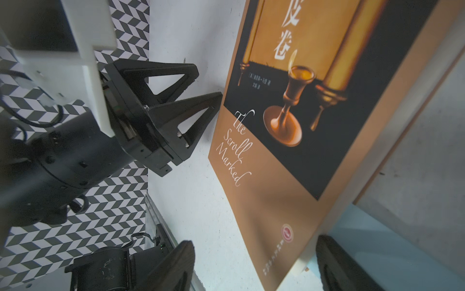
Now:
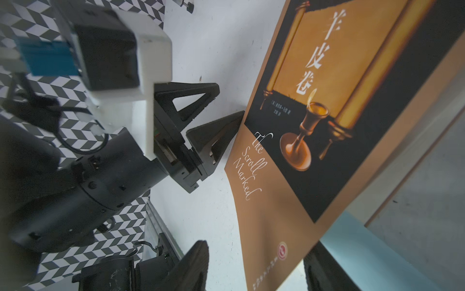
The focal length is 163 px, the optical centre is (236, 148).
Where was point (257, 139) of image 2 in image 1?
[238, 119]
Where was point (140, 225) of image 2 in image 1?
[140, 218]
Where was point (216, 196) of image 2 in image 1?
[203, 184]
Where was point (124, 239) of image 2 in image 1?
[126, 232]
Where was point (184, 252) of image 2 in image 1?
[178, 242]
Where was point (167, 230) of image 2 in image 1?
[163, 221]
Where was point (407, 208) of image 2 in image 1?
[396, 180]
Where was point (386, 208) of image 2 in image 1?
[372, 182]
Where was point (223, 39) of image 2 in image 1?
[203, 12]
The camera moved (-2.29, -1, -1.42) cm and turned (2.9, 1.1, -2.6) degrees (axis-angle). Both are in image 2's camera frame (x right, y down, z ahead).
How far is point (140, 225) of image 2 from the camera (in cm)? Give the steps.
Same point in image 1: (140, 218)
Lens distortion: small, but non-square pixels can throw off triangulation
Depth by eye ≈ 57.4 cm
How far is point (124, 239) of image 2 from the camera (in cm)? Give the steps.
Same point in image 1: (126, 232)
Lens distortion: small, but non-square pixels can throw off triangulation
Depth by eye ≈ 55.1 cm
